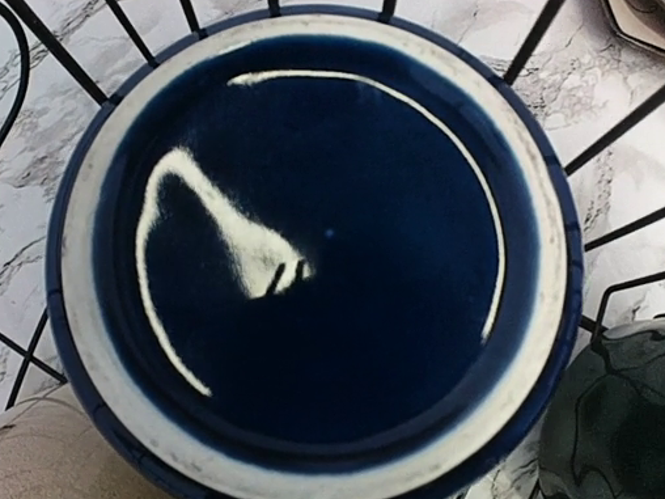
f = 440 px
- Which is farther out, the spot at pixel x=631, y=79 or the spot at pixel x=101, y=295?
- The spot at pixel x=631, y=79
- For the spot at pixel x=25, y=214 and the spot at pixel x=532, y=321, which is farther from the camera?
- The spot at pixel x=25, y=214
- Need the closer of the spot at pixel x=546, y=98 and the spot at pixel x=601, y=354 to the camera.
- The spot at pixel x=601, y=354
- Depth reading at the spot at pixel x=309, y=244?
- 7.1 centimetres
- what is distance between the spot at pixel x=546, y=98 and the spot at pixel x=309, y=244
- 17.3 centimetres
- Straight-line distance, the spot at pixel x=532, y=321 to the spot at pixel x=601, y=354?
- 8.9 centimetres
